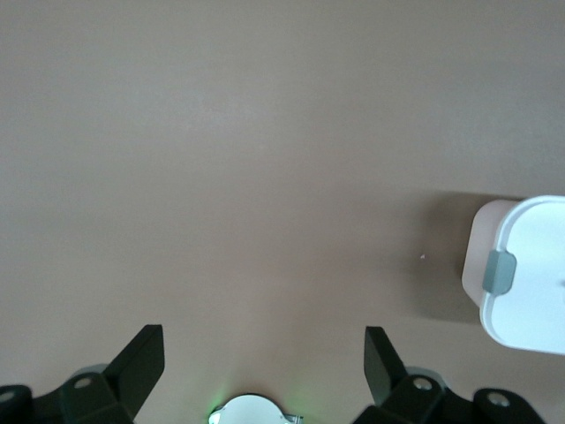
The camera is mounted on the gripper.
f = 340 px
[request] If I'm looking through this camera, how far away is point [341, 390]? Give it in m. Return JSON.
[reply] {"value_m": 0.723}
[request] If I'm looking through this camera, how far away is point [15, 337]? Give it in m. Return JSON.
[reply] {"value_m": 0.748}
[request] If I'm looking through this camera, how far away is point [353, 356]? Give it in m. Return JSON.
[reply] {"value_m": 0.707}
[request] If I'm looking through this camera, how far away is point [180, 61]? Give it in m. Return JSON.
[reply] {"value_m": 0.622}
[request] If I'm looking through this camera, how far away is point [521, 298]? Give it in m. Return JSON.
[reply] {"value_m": 0.503}
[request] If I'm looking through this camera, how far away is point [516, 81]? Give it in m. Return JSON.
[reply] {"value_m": 0.593}
